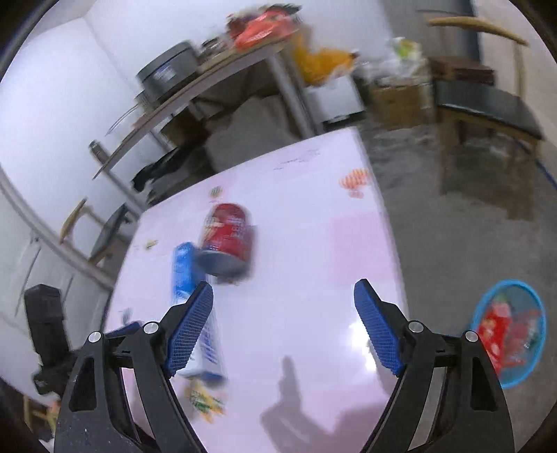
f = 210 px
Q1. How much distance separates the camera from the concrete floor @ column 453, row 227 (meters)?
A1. 0.616 m.

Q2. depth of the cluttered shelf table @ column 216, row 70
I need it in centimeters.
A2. 52.4 cm.

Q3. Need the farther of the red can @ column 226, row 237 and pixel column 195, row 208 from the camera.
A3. Pixel column 195, row 208.

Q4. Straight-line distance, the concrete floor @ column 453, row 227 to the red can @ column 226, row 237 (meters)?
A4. 0.790 m.

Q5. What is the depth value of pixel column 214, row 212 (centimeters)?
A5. 28.4 cm.

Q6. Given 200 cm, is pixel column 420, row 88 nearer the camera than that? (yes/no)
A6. Yes.

